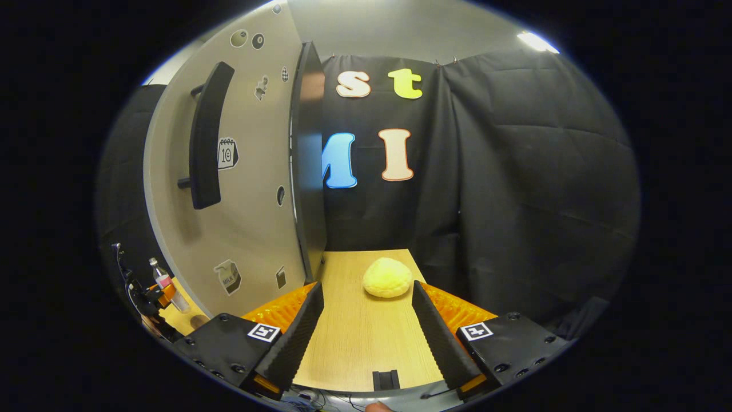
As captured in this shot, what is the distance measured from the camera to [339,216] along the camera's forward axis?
817 mm

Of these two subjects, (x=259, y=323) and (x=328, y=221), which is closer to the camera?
(x=259, y=323)

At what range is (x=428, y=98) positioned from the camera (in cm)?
72.7

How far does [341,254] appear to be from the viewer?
818 millimetres

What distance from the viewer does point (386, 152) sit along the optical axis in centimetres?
77.7

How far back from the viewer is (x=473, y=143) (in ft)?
2.154

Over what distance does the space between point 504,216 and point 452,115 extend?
575 mm

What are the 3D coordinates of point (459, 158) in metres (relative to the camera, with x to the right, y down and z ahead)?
(0.422, -0.269, 0.729)

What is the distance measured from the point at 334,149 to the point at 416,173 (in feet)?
1.252

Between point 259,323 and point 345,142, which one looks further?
point 345,142

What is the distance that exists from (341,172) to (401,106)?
1.554 feet

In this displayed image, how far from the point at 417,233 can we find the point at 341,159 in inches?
20.65

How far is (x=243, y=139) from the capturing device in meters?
0.176

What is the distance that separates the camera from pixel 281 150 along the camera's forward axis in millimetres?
296

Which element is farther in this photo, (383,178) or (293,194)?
(383,178)

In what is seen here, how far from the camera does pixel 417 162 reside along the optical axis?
0.788 m

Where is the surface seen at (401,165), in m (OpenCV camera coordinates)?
(0.154, -0.230, 0.790)
